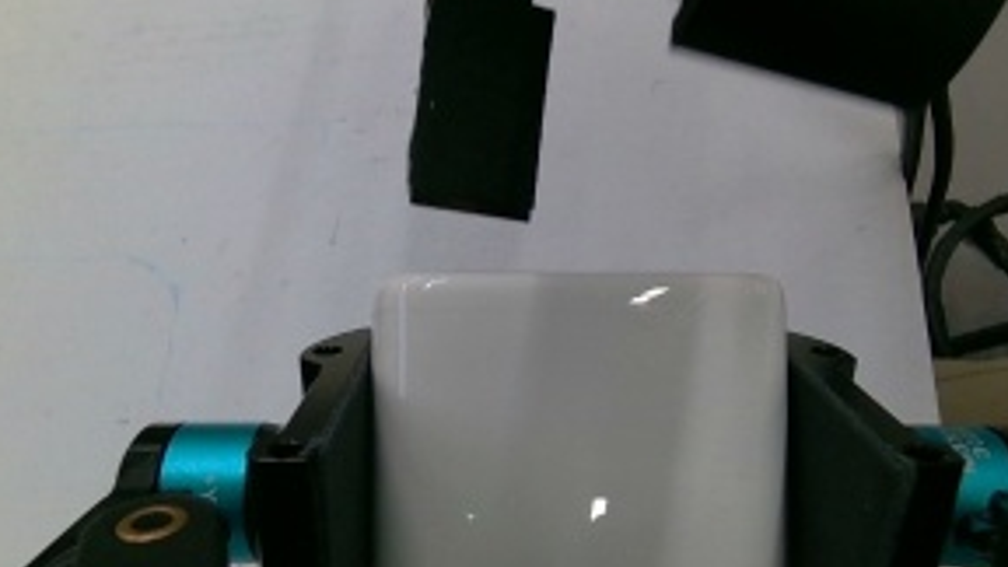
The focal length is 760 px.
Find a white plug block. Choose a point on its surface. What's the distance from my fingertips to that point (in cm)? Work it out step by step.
Where the fingertips would meet: at (568, 391), depth ≈ 11.2 cm
White plug block: at (586, 404), depth ≈ 8.5 cm
Ahead = object depth − fingertip depth = 8.5 − 11.2 = -2.7 cm
Right of the fingertips ≈ 0.0 cm
Down from the fingertips ≈ 0.1 cm
Total distance = √(ahead² + right² + down²) = √((-2.7)² + 0.0² + 0.1²) = 2.7 cm
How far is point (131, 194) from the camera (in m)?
0.35
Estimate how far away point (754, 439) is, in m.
0.09
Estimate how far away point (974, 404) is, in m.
0.40
